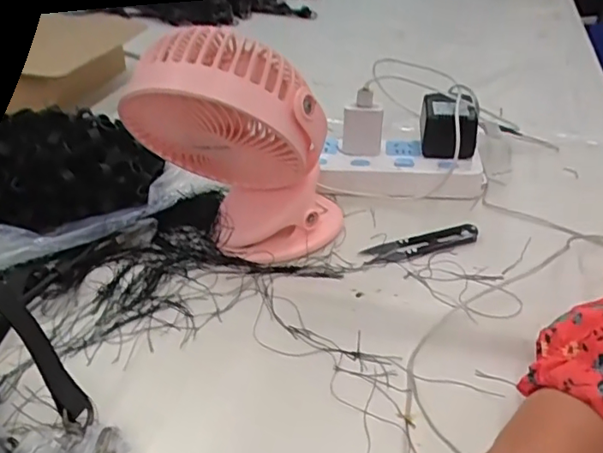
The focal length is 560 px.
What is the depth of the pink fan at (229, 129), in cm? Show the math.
Edge pixels: (163, 36), (326, 246)
Actual size: about 20.4 cm
Size in the image = sqrt((326 - 163)^2 + (246 - 36)^2) = 266 px
Distance from the camera = focal length * actual size / size in the image = 560 * 20.4 / 266 = 42.9 cm
